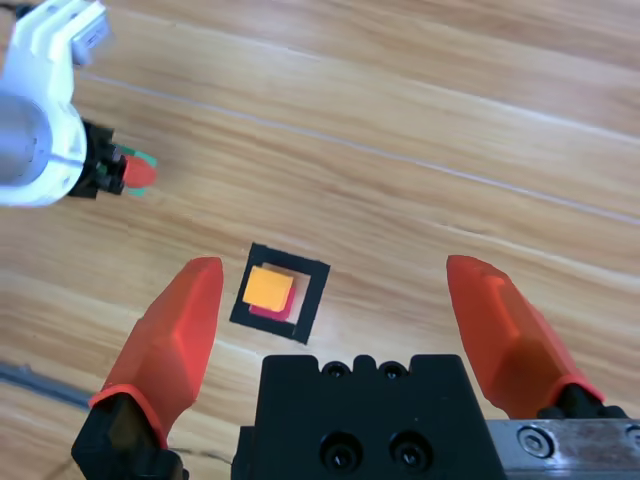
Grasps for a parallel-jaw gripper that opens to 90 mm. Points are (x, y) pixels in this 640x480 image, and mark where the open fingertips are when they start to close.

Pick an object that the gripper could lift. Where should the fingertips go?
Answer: [[245, 280], [300, 297]]

